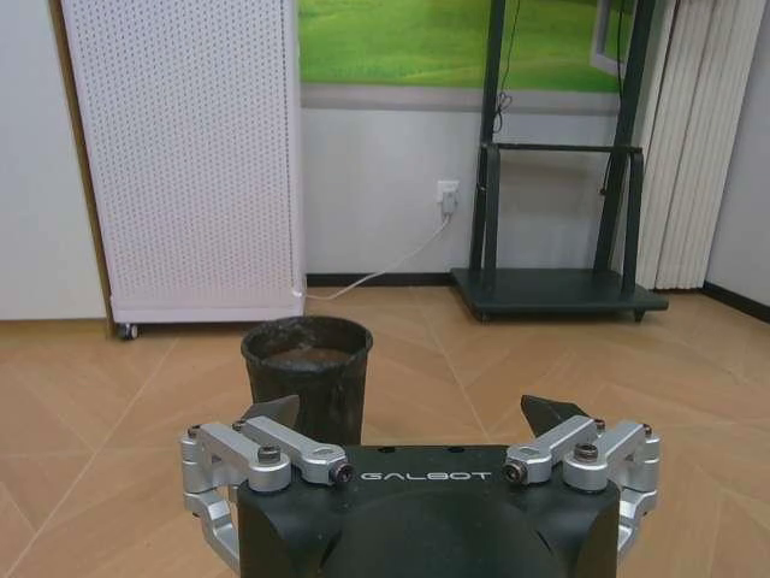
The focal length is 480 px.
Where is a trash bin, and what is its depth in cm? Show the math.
Pixel: (307, 377)
Opposite edges: (247, 369), (364, 384)
Apparent size = √((364 − 247)² + (384 − 369)²) = 118 px
True size ≈ 19.9 cm
Distance from the camera = focal length × true size / apparent size = 480 × 19.9 / 118 = 80.9 cm
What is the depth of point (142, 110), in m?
1.230
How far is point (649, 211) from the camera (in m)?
1.841
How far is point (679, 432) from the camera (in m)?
1.065
